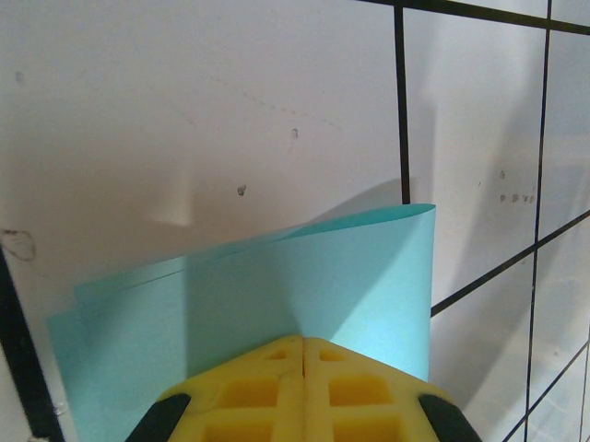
**Question:** How far is the surface at (199,84) from where the picture was taken?
**Answer:** approx. 7.0 centimeters

**Question:** At what distance from the camera does the surface at (55,116) appear?
**Answer:** approx. 5.7 centimeters

**Question:** Along the viewing direction, how far away is the surface at (60,319)?
**Answer:** approx. 6.1 centimeters

**Question:** Which object lies further away from the lens, the surface at (472,122) or the surface at (555,122)?
**Answer:** the surface at (555,122)

**Question:** What's the length of the vector from the surface at (147,310) to the surface at (199,84)?
**Answer:** approx. 4.5 centimeters

**Question:** How far into the scene is the surface at (147,310), counting from the camera?
**Answer:** approx. 7.0 centimeters

**Question:** i need the depth for the surface at (254,341)
**Answer:** approx. 8.5 centimeters

**Question:** what's the real distance the surface at (254,341) to the surface at (55,116)
**Answer:** approx. 6.0 centimeters

